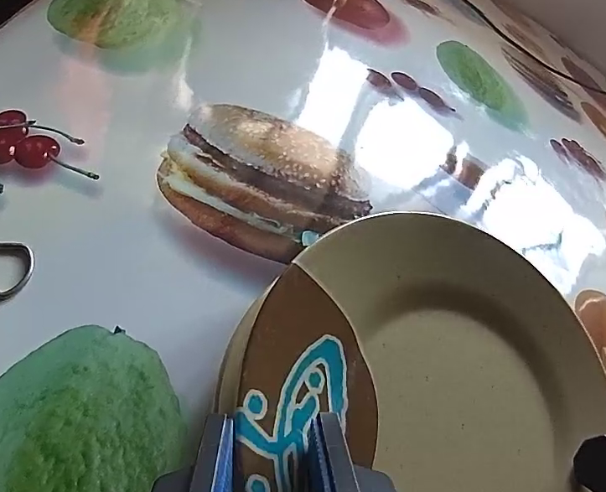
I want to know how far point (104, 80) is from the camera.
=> 217 mm.
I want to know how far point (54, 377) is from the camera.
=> 138 mm.
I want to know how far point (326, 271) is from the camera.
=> 149 mm.
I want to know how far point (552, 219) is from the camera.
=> 307 mm.
